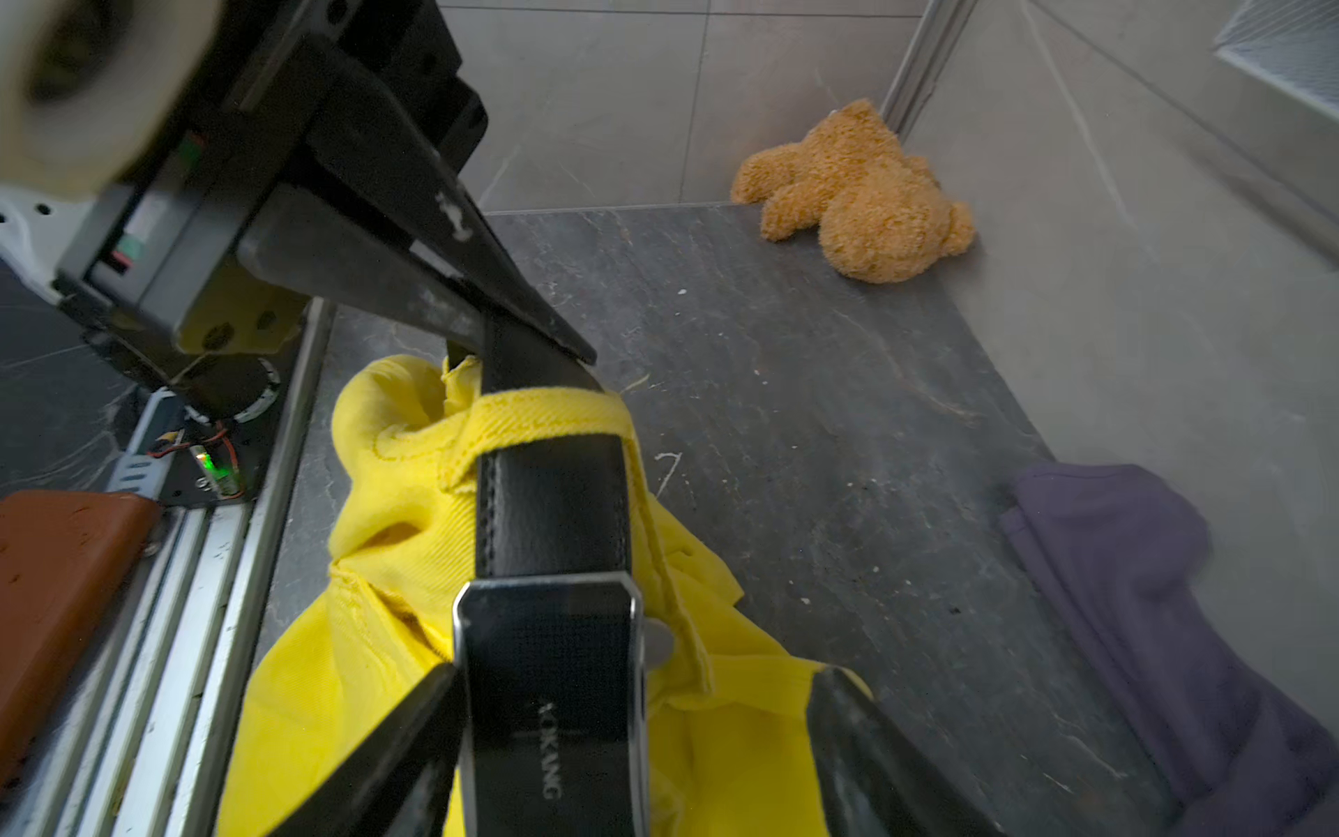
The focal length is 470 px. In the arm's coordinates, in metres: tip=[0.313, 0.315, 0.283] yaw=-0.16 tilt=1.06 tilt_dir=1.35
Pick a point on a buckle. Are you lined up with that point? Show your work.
Buckle: pixel (551, 664)
Where the gripper would land, going straight down: (645, 690)
Offset right in the picture ≈ -0.020 m
Offset up in the picture ≈ 0.003 m
Picture right, in the arm's axes = (cos(yaw), sin(yaw)) = (cos(-0.16), sin(-0.16)) = (0.987, -0.159)
Picture up, in the arm's axes = (-sin(yaw), cos(yaw)) = (0.159, 0.987)
Move = offset right × picture right + offset up × picture up = -0.020 × (0.987, -0.159) + 0.003 × (0.159, 0.987) = (-0.019, 0.006) m
New position = tip + move = (0.313, 0.315) + (-0.019, 0.006) = (0.294, 0.321) m
Length of the move = √((-0.019)² + 0.006²) = 0.01992 m
Lined up (within 0.02 m)? 0.01992 < 0.02, so yes
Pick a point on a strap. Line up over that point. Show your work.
Strap: pixel (551, 524)
Where the gripper would land, going straight down: (645, 690)
Offset right in the picture ≈ -0.023 m
Offset up in the picture ≈ 0.029 m
Picture right, in the arm's axes = (cos(yaw), sin(yaw)) = (cos(-0.16), sin(-0.16)) = (0.987, -0.159)
Picture up, in the arm's axes = (-sin(yaw), cos(yaw)) = (0.159, 0.987)
Move = offset right × picture right + offset up × picture up = -0.023 × (0.987, -0.159) + 0.029 × (0.159, 0.987) = (-0.018, 0.032) m
New position = tip + move = (0.313, 0.315) + (-0.018, 0.032) = (0.295, 0.347) m
Length of the move = √((-0.018)² + 0.032²) = 0.037 m
Lined up already (within 0.02 m)? 0.037 ≥ 0.02, so no
